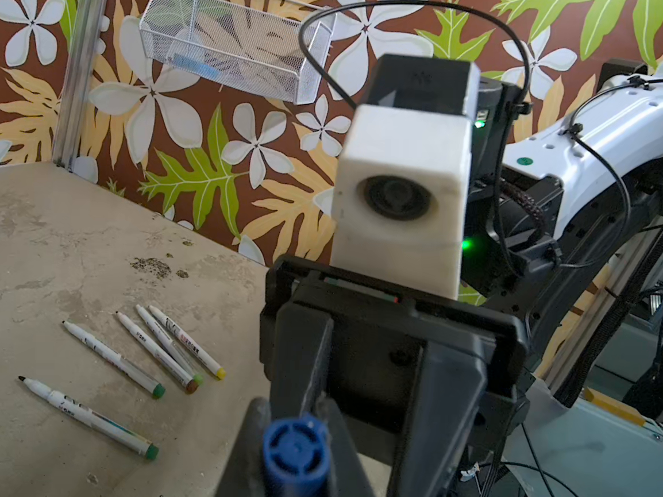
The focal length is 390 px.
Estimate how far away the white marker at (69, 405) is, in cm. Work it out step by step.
True size ≈ 13.5 cm
Edge pixels: (18, 378), (157, 454)
Size in the image = √((157 − 18)² + (454 − 378)²) = 158 px
Depth = focal length × true size ÷ size in the image = 390 × 13.5 ÷ 158 = 33.3 cm
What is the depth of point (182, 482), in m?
0.31
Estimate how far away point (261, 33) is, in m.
0.68
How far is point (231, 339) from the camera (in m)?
0.49
